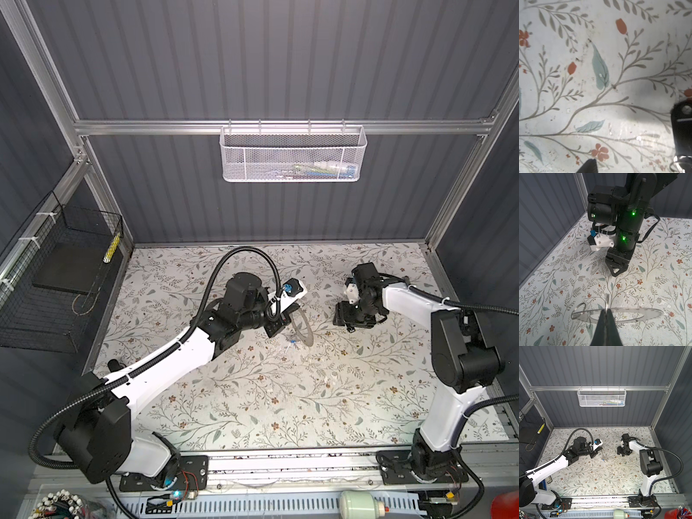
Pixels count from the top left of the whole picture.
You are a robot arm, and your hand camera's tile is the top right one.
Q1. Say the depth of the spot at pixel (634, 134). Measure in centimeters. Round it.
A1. approx. 12 cm

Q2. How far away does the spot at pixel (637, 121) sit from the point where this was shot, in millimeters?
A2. approx. 115 mm

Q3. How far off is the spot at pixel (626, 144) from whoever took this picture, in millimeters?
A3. approx. 125 mm

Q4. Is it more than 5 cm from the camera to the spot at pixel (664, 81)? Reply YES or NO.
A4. YES

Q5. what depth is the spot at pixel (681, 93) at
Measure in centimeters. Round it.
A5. approx. 9 cm

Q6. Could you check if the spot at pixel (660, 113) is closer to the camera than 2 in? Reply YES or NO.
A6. NO

